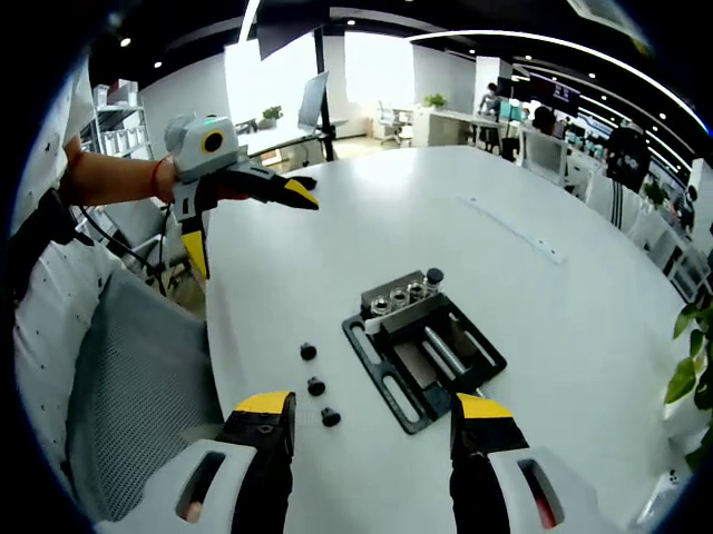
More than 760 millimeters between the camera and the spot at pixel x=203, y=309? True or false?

true

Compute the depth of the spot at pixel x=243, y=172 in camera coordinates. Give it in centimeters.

22.1 centimeters

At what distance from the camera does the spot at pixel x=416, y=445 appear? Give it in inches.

7.1 inches

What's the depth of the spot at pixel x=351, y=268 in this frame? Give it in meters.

0.350 meters

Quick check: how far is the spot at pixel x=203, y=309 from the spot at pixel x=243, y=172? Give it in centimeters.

136.3 centimeters

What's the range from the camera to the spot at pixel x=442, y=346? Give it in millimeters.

215 millimeters

